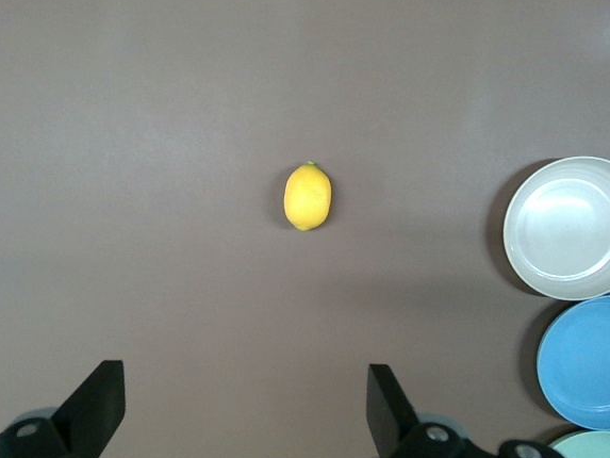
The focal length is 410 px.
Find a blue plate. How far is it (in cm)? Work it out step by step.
Pixel: (573, 361)
Endpoints: (573, 306), (573, 423)
Size in the image = 423 − 306 = 117 px
Actual size ≈ 17.2 cm
Distance = focal length × actual size ÷ size in the image = 410 × 17.2 ÷ 117 = 60.3 cm
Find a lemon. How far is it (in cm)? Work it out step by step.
Pixel: (308, 185)
Endpoints: (307, 162), (307, 229)
Size in the image = 229 − 162 = 67 px
Actual size ≈ 9.1 cm
Distance = focal length × actual size ÷ size in the image = 410 × 9.1 ÷ 67 = 55.7 cm
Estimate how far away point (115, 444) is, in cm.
64.4
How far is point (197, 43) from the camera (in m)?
0.579
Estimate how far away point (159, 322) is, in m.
0.621
